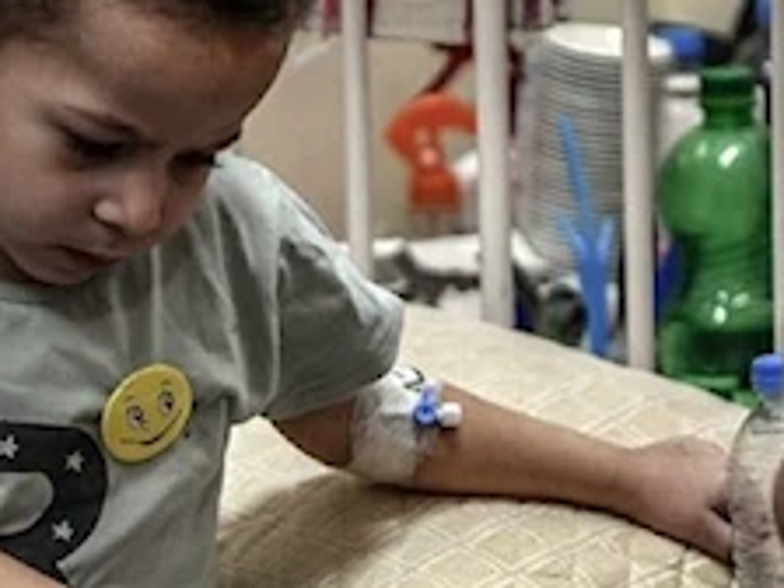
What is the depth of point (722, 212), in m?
2.240
